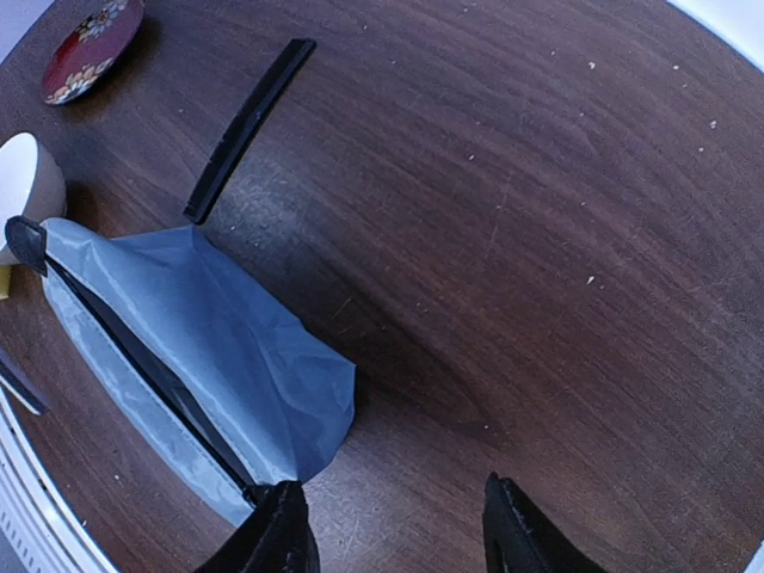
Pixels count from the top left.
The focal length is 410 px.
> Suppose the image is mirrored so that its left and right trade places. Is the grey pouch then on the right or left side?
right
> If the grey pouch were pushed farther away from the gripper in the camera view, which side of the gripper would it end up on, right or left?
left
